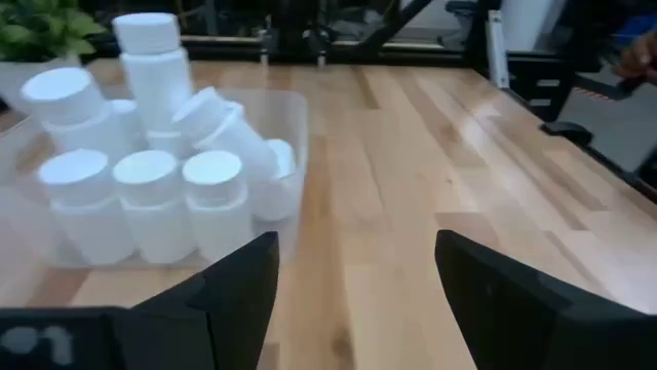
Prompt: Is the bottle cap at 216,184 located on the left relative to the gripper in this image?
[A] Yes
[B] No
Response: [A] Yes

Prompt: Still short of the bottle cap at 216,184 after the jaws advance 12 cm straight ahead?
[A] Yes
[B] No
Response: [B] No

